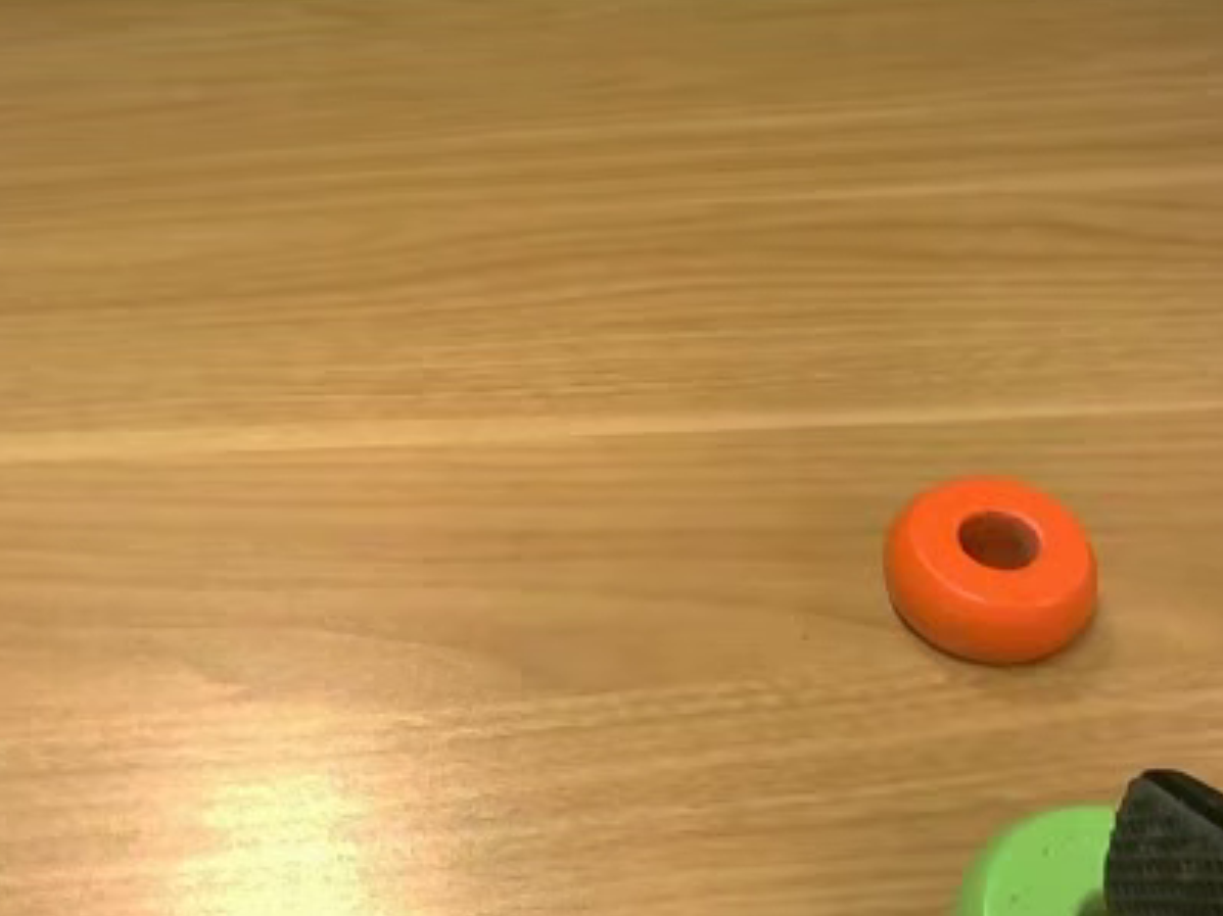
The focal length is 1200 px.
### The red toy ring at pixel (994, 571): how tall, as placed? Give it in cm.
2.0 centimetres.

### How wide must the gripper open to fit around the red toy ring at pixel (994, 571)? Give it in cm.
4.1 centimetres.

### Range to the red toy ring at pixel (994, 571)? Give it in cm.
24.6 centimetres.

